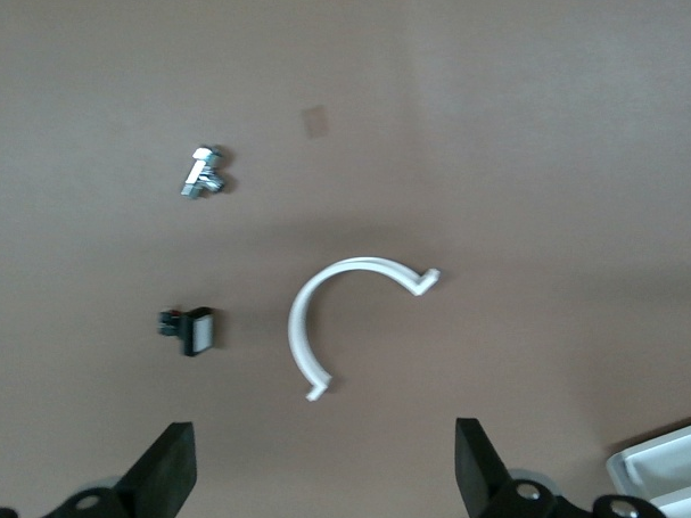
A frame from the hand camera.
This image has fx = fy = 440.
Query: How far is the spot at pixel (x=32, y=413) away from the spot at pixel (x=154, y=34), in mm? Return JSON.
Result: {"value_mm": 521}
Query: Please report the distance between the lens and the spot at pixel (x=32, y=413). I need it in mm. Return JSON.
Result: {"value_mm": 605}
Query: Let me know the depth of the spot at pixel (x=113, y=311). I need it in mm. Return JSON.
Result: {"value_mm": 540}
